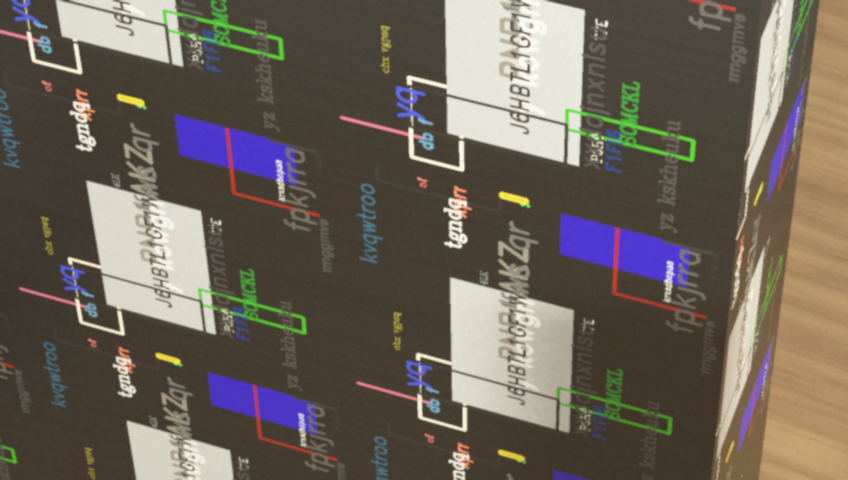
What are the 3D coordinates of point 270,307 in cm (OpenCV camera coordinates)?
(-3.0, 1.3, 50.6)

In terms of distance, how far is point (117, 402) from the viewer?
0.549 meters

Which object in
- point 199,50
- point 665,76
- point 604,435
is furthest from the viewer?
point 604,435

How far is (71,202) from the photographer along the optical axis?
50.4 cm

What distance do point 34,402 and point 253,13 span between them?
14.6 centimetres

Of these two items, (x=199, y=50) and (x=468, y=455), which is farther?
(x=468, y=455)

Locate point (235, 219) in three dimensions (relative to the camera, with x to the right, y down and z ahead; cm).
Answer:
(-3.6, -0.4, 49.0)

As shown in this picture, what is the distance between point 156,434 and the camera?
553 millimetres

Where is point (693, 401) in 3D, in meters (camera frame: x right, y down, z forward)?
(0.050, 0.030, 0.480)

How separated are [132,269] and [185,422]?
4.6 centimetres

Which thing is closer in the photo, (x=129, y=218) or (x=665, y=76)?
(x=665, y=76)

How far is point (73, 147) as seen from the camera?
0.492 m

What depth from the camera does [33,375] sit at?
553mm

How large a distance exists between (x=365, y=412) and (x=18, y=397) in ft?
0.285

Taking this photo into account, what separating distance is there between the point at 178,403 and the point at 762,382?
122mm

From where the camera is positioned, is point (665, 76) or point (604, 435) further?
point (604, 435)

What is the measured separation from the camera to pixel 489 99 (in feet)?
1.448

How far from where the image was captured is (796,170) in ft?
1.643

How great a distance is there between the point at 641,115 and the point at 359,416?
0.117 meters

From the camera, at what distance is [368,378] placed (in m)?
0.511

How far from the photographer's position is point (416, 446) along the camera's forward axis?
0.522 metres

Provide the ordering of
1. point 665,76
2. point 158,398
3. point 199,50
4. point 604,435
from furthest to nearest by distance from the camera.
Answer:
point 158,398 > point 604,435 > point 199,50 > point 665,76

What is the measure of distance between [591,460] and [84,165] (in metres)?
0.113
